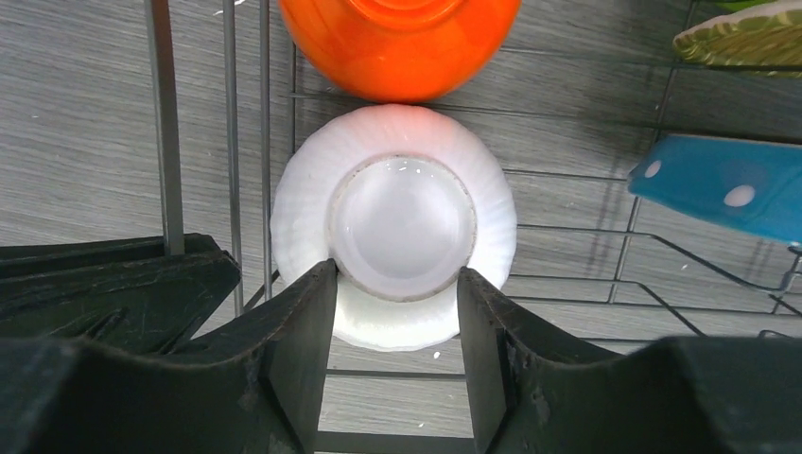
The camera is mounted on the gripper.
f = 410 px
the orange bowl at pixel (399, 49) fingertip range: 8 cm
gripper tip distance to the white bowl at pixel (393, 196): 3 cm
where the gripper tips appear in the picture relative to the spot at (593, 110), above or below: below
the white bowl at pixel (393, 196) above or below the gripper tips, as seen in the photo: above
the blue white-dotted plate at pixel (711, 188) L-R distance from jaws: right by 11 cm
